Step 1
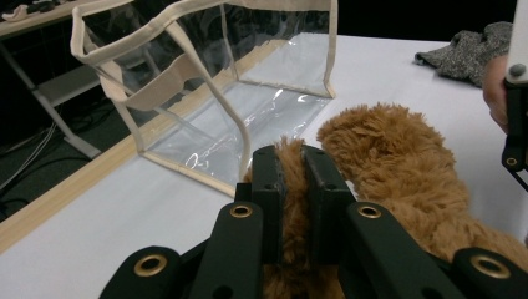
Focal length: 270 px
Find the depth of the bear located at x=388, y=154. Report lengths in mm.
168
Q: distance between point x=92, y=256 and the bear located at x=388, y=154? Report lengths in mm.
315
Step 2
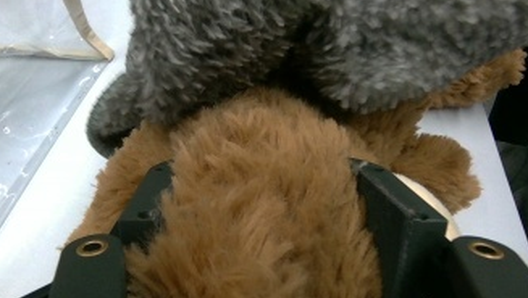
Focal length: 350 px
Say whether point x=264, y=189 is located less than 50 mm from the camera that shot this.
no
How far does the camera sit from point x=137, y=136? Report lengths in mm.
106
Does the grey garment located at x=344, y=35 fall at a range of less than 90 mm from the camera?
no
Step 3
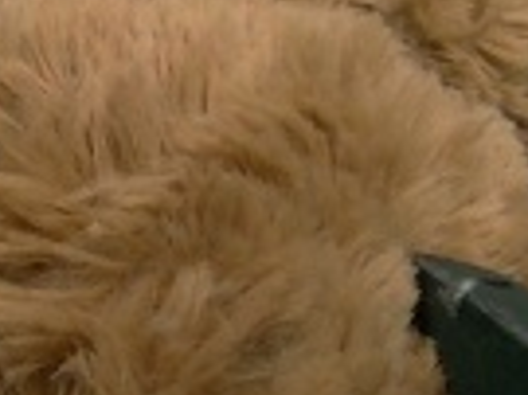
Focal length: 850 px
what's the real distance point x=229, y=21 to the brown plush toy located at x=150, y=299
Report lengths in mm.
39
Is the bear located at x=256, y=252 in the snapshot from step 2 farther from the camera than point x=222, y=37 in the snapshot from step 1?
no
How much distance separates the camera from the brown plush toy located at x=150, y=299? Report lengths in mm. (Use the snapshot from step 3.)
84
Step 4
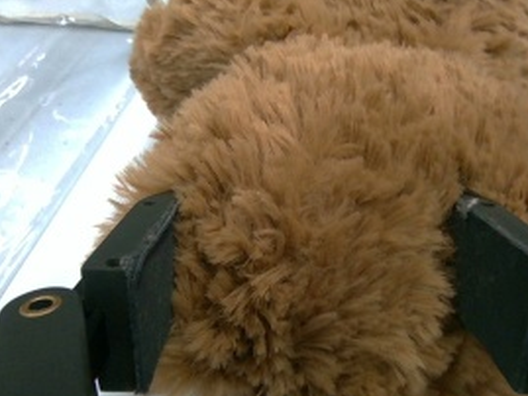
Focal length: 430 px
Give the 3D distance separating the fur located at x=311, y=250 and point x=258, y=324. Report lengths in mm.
19
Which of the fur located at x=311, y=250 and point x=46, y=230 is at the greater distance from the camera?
point x=46, y=230
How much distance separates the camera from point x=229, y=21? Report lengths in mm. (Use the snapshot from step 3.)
107
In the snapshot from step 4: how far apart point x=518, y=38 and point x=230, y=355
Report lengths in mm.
147
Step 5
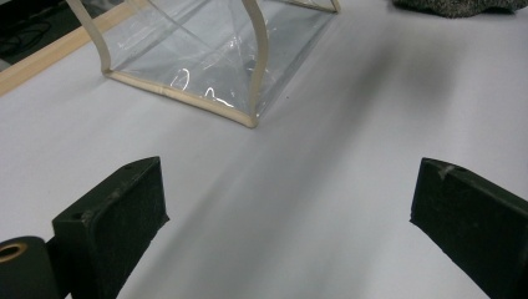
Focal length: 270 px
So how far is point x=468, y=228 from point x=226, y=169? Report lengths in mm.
195
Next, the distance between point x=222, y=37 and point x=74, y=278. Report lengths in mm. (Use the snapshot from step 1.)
391
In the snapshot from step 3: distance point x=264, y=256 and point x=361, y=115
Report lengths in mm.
24
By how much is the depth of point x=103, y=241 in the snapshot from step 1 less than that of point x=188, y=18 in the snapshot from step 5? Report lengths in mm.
87
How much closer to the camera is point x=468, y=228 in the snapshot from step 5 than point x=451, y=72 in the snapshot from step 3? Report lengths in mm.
117
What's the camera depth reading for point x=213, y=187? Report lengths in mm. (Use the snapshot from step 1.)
338
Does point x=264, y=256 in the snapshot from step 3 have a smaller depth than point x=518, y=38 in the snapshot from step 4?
yes
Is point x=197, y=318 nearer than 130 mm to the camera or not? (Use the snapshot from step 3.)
yes
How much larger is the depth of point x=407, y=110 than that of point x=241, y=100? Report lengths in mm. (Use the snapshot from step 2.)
53
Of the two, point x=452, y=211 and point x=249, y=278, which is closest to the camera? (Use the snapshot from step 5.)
point x=452, y=211
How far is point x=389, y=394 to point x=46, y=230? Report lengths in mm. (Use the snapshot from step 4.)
206
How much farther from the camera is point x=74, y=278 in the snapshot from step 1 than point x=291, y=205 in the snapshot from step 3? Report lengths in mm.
182
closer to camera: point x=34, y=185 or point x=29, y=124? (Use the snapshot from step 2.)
point x=34, y=185
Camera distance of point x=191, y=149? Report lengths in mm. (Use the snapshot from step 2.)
85
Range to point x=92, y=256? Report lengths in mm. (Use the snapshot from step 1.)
293
